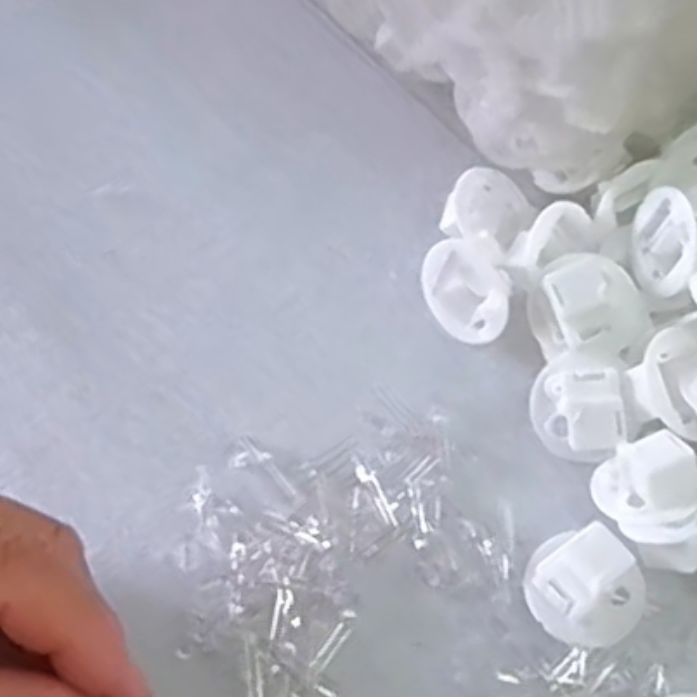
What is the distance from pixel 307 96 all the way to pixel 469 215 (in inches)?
3.27

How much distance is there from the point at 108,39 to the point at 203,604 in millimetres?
210

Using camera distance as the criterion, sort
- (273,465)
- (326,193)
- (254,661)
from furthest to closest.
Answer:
(326,193) → (273,465) → (254,661)

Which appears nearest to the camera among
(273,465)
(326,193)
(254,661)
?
(254,661)

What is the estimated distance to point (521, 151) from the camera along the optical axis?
12.27 inches

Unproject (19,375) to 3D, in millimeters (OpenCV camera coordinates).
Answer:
(-98, 8, 306)

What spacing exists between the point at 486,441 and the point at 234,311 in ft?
0.295

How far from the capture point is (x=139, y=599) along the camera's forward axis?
27.1 centimetres

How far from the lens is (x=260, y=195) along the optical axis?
33.4cm

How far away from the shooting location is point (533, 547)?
0.896 ft

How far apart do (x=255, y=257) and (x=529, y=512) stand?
0.399 ft

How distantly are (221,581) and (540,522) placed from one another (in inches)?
3.56

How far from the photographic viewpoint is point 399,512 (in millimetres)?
277

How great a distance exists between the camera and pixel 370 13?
33.1cm

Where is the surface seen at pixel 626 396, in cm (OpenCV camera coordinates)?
(8.1, 1.4, 27.6)

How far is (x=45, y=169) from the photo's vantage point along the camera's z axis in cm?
33.7

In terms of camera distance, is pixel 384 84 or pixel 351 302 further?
pixel 384 84

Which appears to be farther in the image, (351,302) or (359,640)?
(351,302)

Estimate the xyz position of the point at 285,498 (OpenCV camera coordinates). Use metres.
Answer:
(-0.018, 0.043, 0.281)

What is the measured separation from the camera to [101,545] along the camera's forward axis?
0.282m

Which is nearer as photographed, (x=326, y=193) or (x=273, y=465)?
(x=273, y=465)

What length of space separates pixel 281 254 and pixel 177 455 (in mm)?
75

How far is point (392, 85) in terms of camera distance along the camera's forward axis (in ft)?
1.136
